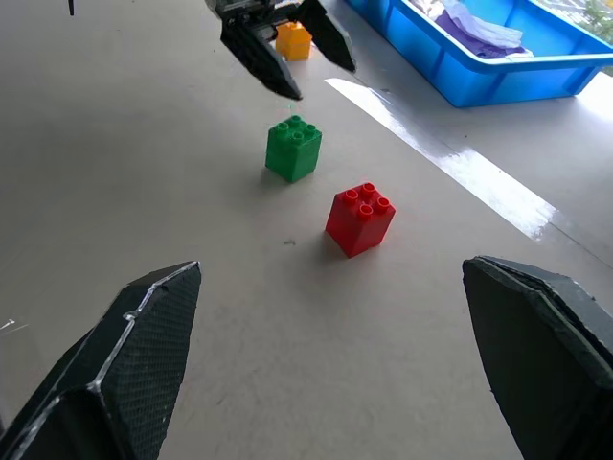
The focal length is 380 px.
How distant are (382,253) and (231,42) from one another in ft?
0.626

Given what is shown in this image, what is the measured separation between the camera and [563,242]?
297mm

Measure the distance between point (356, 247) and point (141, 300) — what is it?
0.642 ft

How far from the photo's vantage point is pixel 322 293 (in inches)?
9.44

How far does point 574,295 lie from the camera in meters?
0.069

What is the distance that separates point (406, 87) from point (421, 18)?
0.076 meters

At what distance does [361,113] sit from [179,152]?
0.608 ft

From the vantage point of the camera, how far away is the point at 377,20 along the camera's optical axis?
0.505 metres

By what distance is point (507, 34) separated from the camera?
0.437 m

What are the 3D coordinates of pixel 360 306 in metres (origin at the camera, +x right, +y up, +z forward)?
(0.037, -0.047, 0.237)

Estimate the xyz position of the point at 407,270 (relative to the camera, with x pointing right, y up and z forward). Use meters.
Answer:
(0.072, -0.027, 0.259)

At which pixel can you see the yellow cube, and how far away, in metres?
(294, 41), 0.410 metres

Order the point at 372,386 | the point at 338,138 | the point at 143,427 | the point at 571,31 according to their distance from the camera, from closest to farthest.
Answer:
the point at 143,427
the point at 372,386
the point at 338,138
the point at 571,31

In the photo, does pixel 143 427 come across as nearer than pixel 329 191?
Yes

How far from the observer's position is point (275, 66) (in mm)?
266

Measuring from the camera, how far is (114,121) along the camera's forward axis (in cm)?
31.8

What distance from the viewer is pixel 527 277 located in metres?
0.077

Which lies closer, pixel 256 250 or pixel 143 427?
pixel 143 427
